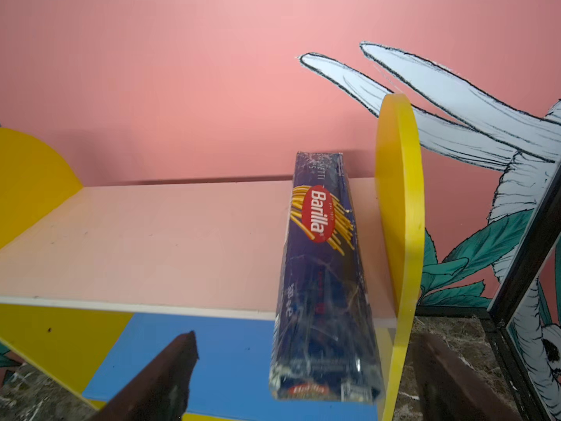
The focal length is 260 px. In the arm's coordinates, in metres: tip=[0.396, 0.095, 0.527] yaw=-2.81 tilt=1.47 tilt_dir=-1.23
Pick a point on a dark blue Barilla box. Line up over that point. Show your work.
Dark blue Barilla box: at (319, 261)
Going straight down, the gripper lands: below the picture
Error right in the picture ~ 0.006 m
Error up in the picture ~ 0.095 m
Picture right, in the arm's axes = (cos(yaw), sin(yaw)) = (cos(-2.81), sin(-2.81)) = (-0.946, -0.326)
Picture up, in the arm's axes = (-sin(yaw), cos(yaw)) = (0.326, -0.946)
Move = error right * picture right + error up * picture up = 0.006 * (-0.946, -0.326) + 0.095 * (0.326, -0.946) = (0.025, -0.092) m
Goal = tip + move = (0.396, 0.095) + (0.025, -0.092) = (0.421, 0.003) m
Distance to move = sqrt(0.025**2 + (-0.092)**2) = 0.095 m
Lined up before the move (within 0.02 m)? 0.095 >= 0.02, so no
